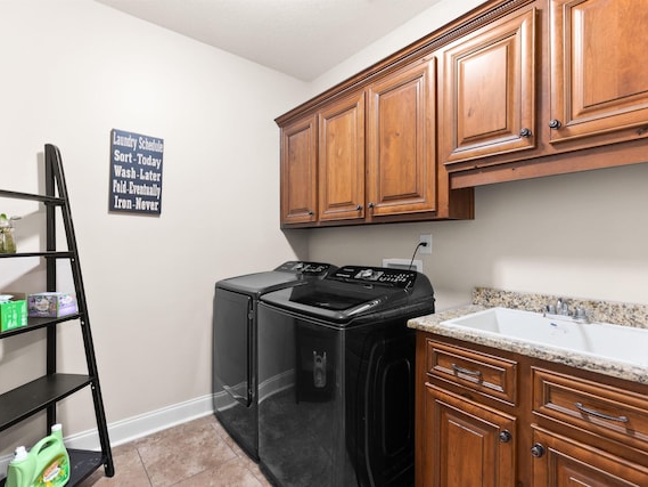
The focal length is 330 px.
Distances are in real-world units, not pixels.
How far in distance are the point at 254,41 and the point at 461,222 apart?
1851mm

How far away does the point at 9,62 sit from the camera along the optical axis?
1.62 m

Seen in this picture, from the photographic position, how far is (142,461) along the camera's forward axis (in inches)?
71.4

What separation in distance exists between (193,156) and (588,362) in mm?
2304

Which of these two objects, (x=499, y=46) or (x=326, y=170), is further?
(x=326, y=170)

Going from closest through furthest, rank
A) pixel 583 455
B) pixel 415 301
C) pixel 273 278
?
pixel 583 455
pixel 415 301
pixel 273 278

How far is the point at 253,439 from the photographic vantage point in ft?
6.08

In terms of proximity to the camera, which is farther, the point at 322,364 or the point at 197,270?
the point at 197,270

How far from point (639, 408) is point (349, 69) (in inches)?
99.3

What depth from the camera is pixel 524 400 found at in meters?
1.13

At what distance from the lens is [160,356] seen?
213 centimetres

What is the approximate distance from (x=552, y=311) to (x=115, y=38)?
278 cm

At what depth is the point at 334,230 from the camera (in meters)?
2.70

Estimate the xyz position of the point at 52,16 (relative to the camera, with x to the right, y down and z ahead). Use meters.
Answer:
(-1.48, -1.23, 1.74)

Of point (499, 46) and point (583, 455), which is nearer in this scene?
point (583, 455)

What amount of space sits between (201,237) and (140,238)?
1.26ft

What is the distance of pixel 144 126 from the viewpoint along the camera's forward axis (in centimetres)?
206

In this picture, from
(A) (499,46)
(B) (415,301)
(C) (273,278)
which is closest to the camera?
(A) (499,46)

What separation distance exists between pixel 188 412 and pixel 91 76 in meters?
2.20

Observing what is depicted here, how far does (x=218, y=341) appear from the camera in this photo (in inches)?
88.8

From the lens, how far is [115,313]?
1955 millimetres

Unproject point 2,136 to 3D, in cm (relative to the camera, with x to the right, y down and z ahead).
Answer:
(-162, -54, 160)

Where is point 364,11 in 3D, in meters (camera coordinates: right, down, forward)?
(0.25, -1.42, 2.04)
